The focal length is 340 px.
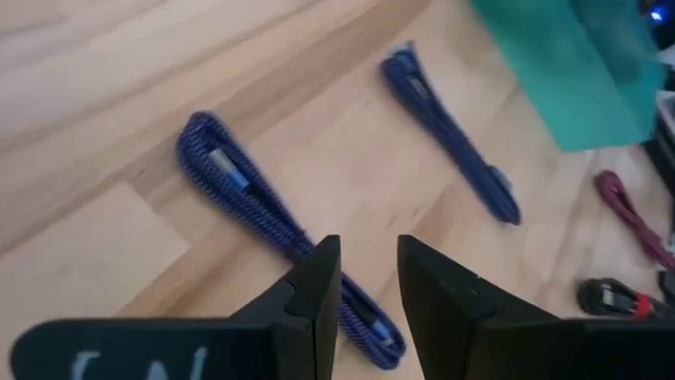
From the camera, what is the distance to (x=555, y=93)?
0.333m

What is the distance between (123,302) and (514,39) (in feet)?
1.223

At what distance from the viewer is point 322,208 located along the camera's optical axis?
0.197 m

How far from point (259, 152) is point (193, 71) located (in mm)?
53

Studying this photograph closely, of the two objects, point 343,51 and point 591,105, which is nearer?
point 343,51

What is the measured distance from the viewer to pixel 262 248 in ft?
0.572

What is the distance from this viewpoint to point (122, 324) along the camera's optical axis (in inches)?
1.38

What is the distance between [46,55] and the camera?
144 mm

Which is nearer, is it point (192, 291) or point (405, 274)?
point (405, 274)

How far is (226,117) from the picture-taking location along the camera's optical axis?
179 mm

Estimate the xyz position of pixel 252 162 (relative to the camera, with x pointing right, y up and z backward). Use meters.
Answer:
(-0.047, 0.017, -0.181)

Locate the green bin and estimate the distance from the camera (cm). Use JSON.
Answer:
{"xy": [575, 63], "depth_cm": 30.6}

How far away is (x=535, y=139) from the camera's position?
1.119 ft

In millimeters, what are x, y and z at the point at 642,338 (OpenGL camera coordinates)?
(32, -15, -36)

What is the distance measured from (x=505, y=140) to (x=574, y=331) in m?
0.309

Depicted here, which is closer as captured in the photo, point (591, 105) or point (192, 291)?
point (192, 291)

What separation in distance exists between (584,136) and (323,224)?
30.4 centimetres

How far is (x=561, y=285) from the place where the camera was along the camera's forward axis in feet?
1.015
